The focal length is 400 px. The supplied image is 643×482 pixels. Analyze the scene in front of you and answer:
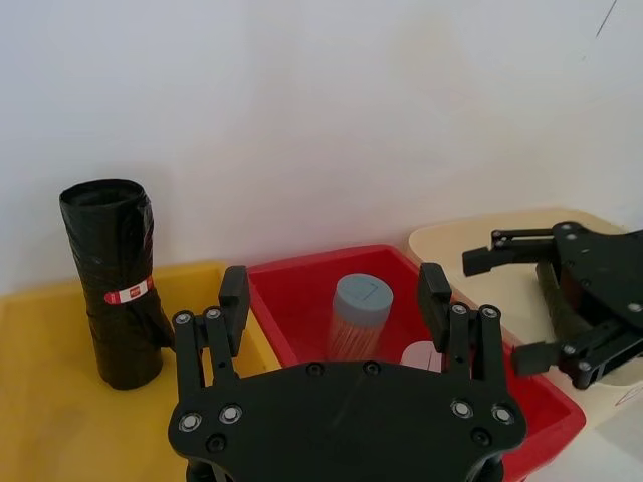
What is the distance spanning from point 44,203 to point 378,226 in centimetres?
31.5

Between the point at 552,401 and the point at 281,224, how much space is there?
0.28m

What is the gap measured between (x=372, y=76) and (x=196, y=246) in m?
0.22

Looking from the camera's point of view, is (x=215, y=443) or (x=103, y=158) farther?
(x=103, y=158)

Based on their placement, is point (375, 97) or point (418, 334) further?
point (418, 334)

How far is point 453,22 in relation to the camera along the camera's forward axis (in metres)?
0.37

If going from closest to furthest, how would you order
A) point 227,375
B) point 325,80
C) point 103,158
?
point 227,375 → point 103,158 → point 325,80

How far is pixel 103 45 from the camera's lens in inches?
9.84

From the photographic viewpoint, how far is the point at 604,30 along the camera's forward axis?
454mm

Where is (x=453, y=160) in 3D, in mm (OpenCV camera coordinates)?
(156, -97, 464)

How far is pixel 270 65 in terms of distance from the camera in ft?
1.01

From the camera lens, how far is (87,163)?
0.909 ft

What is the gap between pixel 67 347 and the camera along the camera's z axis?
0.35m

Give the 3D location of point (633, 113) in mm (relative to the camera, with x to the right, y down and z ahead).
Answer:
(449, -184, 562)

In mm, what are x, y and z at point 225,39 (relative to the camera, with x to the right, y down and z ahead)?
(-69, -147, 285)

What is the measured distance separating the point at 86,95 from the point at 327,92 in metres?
0.18

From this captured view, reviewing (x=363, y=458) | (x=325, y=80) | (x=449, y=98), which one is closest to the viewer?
(x=363, y=458)

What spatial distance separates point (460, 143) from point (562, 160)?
20.8 centimetres

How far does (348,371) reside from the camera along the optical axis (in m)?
0.13

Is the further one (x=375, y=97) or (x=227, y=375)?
(x=375, y=97)

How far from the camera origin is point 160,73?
27.3cm

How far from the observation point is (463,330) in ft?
0.49

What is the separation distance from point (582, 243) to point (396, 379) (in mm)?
176
